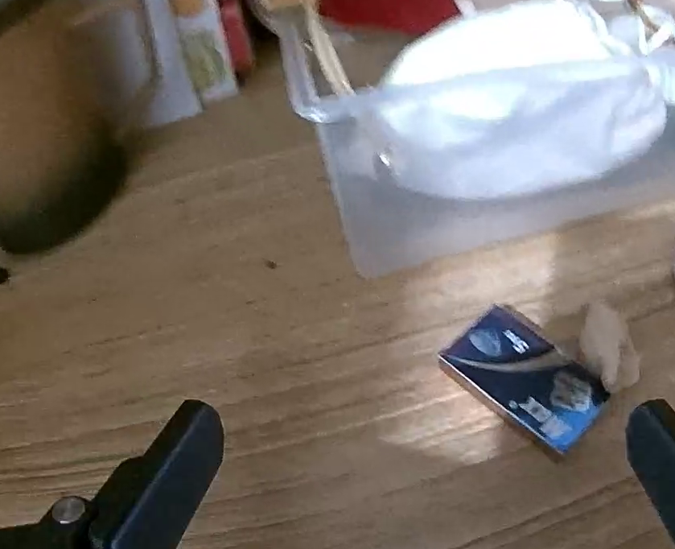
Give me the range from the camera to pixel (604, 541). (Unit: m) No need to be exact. Around 0.10 m.
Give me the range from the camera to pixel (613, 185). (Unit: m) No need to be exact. Around 0.16 m.
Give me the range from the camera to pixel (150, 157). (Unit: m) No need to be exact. Around 0.25 m.
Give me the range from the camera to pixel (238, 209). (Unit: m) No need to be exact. Around 0.21 m.
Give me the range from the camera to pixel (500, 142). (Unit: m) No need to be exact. Around 0.14 m.
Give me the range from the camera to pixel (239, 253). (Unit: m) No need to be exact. Around 0.19 m.
